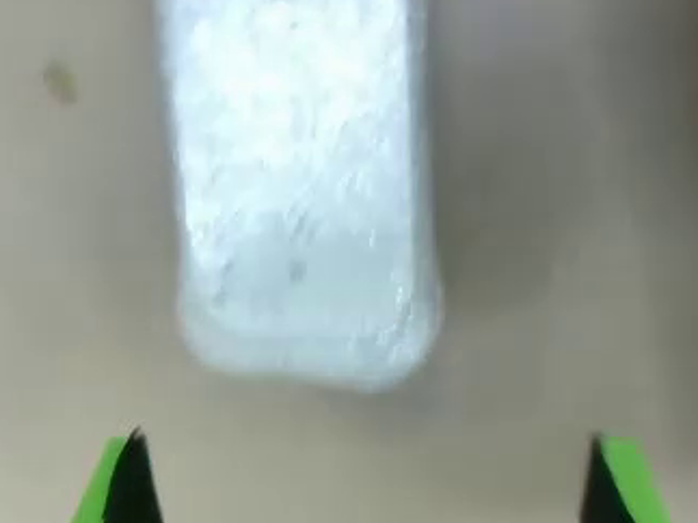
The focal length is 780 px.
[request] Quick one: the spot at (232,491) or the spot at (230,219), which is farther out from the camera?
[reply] the spot at (232,491)
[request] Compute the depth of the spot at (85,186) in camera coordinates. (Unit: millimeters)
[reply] 291 mm
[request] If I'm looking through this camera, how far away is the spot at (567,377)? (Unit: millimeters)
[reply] 298 mm
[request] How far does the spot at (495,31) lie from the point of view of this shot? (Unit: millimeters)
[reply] 261 mm
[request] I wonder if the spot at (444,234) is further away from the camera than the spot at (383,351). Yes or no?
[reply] yes
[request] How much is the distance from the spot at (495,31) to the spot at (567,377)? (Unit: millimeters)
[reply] 135 mm
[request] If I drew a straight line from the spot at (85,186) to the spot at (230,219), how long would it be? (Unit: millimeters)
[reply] 88 mm
